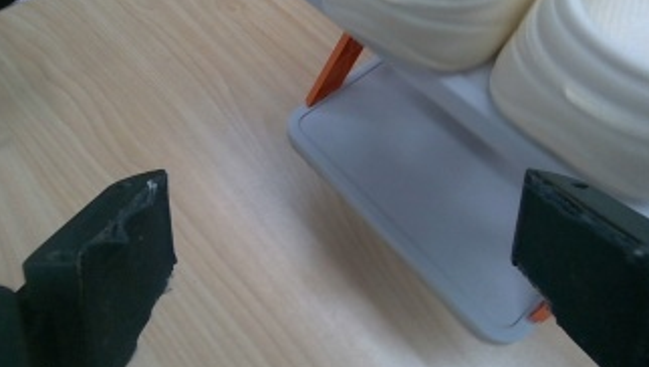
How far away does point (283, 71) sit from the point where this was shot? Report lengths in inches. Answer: In this image, the depth of point (283, 71) is roughly 16.1 in.
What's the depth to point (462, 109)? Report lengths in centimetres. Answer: From where the picture was taken, point (462, 109) is about 22.0 cm away.
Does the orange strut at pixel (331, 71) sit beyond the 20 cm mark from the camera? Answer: yes
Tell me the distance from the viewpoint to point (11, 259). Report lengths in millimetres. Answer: The range from the camera to point (11, 259) is 322 mm.
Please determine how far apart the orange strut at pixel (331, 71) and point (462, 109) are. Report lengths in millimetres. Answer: The Euclidean distance from the orange strut at pixel (331, 71) to point (462, 109) measures 157 mm.
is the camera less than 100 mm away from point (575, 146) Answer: no
